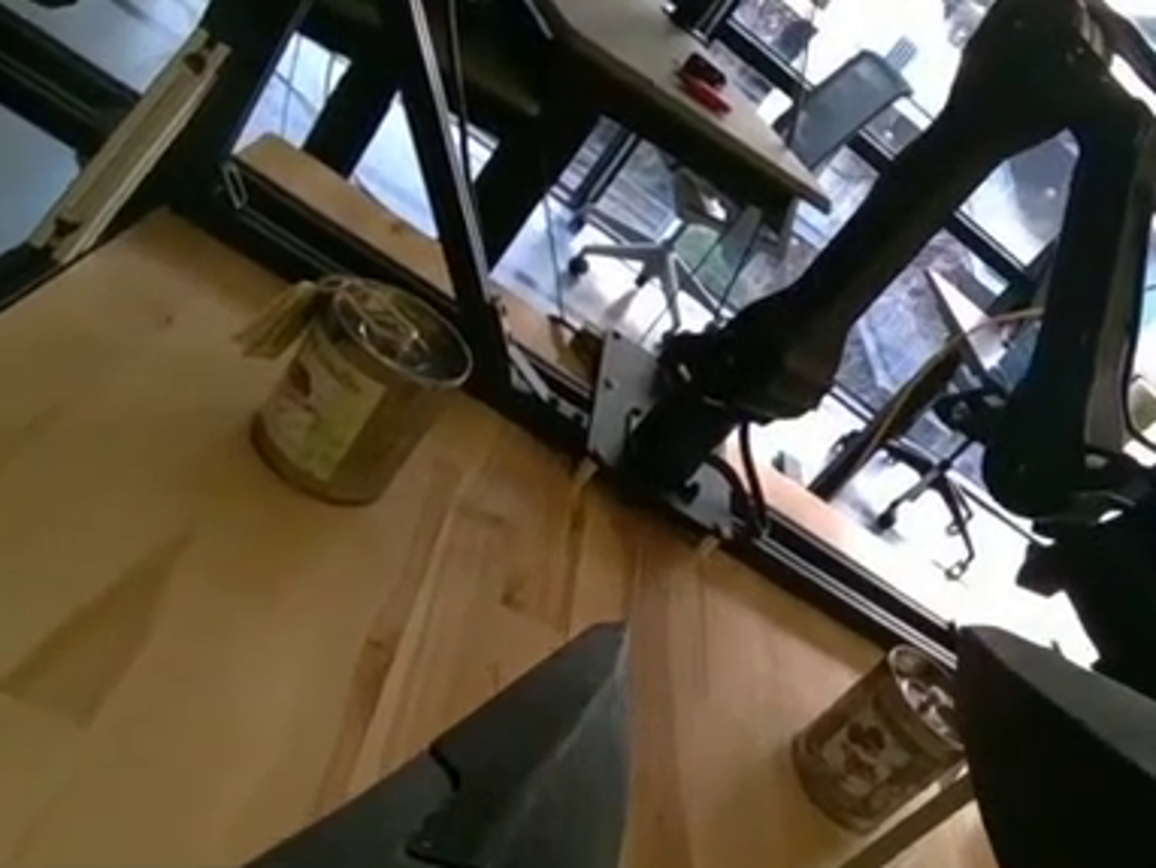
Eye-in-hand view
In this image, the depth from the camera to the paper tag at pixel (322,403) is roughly 47.5 centimetres.
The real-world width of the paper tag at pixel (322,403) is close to 4.5 centimetres.
